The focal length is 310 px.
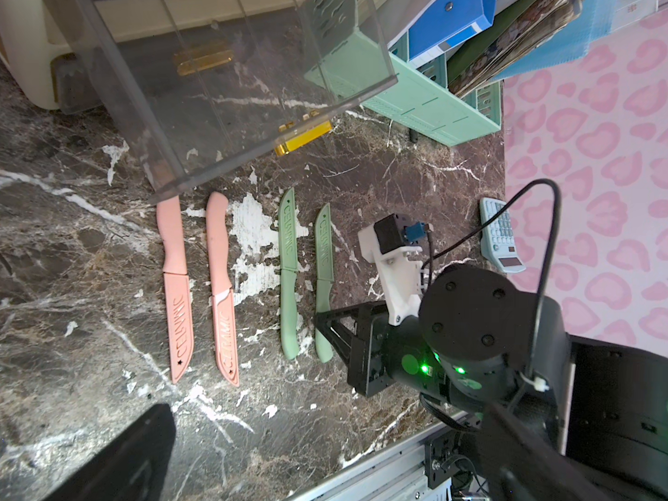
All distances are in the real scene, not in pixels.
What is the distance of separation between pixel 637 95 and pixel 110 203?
927 millimetres

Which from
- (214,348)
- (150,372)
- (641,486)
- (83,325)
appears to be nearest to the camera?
(641,486)

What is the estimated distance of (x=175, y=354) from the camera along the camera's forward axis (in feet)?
0.849

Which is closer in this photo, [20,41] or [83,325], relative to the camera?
[20,41]

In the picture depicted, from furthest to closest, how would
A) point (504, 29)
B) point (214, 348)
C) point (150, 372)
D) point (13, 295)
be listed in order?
point (504, 29) > point (214, 348) > point (150, 372) > point (13, 295)

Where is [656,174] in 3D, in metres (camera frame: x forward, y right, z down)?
(0.627, 0.633, -0.141)

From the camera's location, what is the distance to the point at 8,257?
19.9 centimetres

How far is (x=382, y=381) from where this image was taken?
274 millimetres

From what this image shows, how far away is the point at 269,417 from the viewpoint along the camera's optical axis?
320 millimetres

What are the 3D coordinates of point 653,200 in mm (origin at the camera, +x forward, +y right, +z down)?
(630, 630, -92)

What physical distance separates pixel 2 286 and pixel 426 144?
52.9 cm

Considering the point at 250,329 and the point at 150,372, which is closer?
the point at 150,372

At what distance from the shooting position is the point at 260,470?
1.025 feet

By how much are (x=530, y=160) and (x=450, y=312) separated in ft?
2.547

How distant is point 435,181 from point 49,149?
496 millimetres

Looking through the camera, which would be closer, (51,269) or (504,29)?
(51,269)

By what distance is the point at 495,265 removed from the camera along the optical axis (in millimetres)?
628

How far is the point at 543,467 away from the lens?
71 mm

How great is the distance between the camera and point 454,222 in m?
0.574

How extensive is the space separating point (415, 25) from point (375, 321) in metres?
0.307

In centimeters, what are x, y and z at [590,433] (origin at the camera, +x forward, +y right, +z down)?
(18.7, 14.9, 9.9)

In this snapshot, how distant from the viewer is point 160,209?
255mm

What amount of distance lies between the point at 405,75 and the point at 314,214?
0.601 ft
